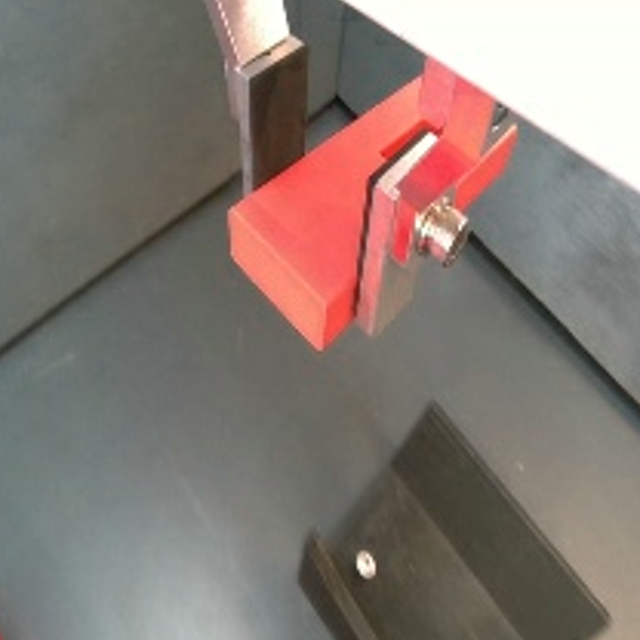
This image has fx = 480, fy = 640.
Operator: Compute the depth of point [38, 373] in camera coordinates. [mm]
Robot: 307 millimetres
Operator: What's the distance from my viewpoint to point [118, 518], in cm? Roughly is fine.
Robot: 28 centimetres
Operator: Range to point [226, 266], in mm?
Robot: 355 millimetres
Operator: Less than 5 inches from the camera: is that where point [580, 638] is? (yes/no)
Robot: no
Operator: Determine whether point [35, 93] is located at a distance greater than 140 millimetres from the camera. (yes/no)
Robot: yes
